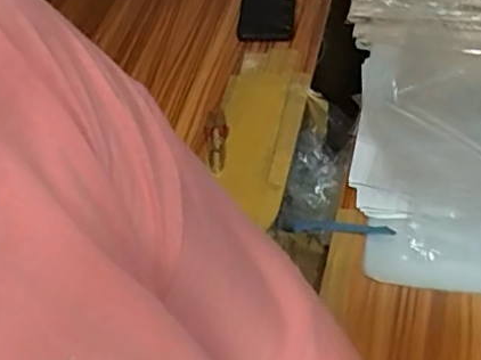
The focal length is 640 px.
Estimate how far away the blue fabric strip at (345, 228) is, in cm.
67.7
